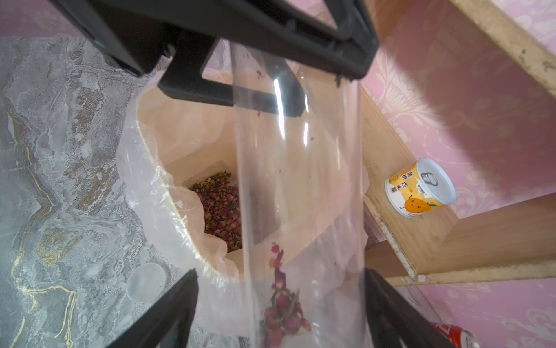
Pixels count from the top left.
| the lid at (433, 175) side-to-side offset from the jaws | Right: 237 mm |
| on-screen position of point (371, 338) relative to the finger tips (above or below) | Below |
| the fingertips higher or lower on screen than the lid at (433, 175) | Lower |
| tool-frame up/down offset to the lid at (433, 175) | Down: 53 mm |
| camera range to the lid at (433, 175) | 300 mm |
